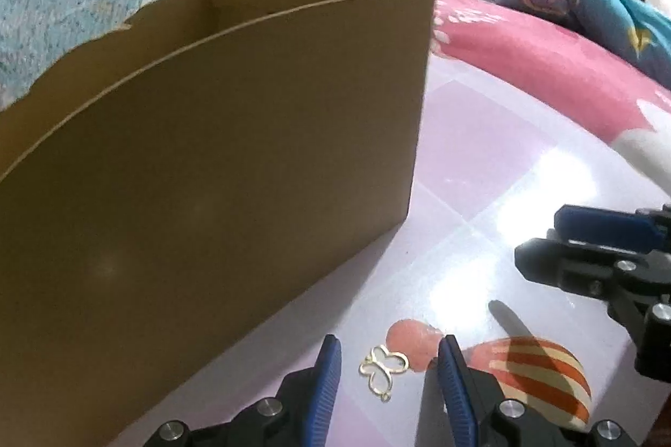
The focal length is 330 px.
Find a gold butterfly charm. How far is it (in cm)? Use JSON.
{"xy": [383, 362], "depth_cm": 12.7}
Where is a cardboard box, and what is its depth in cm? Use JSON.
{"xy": [204, 158], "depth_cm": 6.4}
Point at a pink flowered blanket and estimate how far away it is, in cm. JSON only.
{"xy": [553, 64], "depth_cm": 23.3}
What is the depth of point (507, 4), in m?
0.417
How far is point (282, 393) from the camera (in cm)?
8.8
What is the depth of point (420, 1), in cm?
7.2
